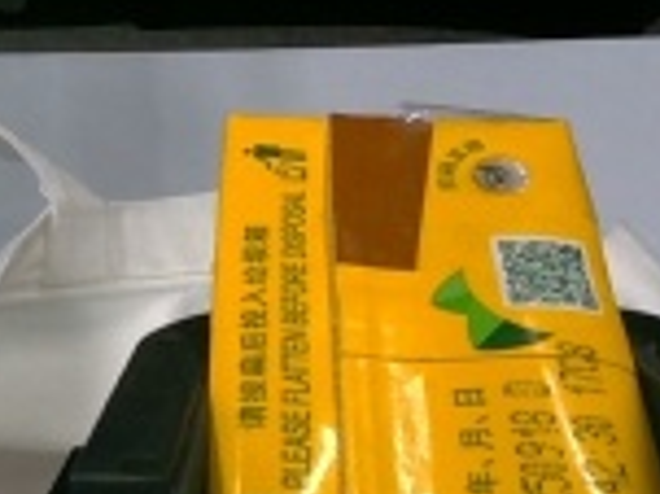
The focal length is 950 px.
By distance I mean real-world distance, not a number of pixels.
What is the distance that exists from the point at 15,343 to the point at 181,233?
6.7 cm

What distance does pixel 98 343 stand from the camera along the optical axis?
12.16 inches

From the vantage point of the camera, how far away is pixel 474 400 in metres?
0.072

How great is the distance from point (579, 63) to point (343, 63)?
126 mm

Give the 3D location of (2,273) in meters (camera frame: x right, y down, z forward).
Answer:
(-0.090, 0.007, 0.261)

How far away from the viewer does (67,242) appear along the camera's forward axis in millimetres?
298

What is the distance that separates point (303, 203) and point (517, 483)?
33mm

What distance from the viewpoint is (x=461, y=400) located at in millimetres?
72

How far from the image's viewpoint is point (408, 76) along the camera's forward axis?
0.495 m

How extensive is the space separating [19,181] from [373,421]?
0.384 meters

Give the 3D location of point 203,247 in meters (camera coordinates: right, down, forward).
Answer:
(-0.043, 0.000, 0.327)

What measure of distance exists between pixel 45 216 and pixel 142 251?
0.042 meters

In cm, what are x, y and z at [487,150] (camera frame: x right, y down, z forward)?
(1.5, -0.9, 9.3)

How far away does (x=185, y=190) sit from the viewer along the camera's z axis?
0.430m

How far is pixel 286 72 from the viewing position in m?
0.489

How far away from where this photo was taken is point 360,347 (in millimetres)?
75

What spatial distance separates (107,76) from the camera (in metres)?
0.478
